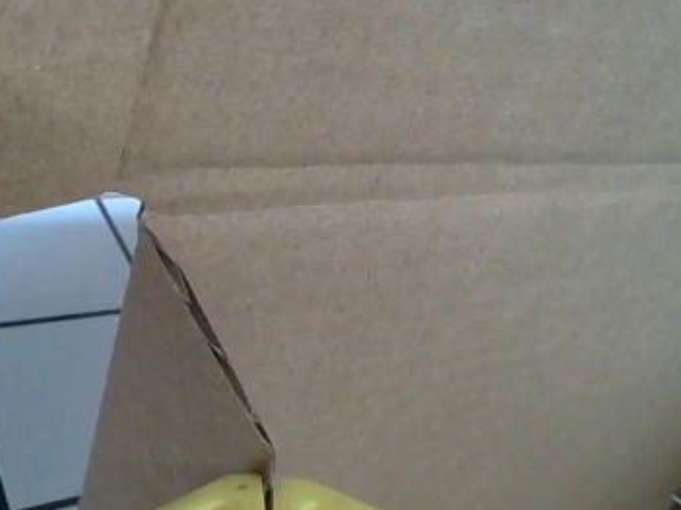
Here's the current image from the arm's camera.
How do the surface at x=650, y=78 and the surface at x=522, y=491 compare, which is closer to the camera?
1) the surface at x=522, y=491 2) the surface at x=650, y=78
2
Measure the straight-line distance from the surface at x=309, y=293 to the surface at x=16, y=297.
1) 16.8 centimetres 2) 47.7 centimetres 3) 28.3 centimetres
3
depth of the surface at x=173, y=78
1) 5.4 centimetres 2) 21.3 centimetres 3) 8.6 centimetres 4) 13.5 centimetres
3
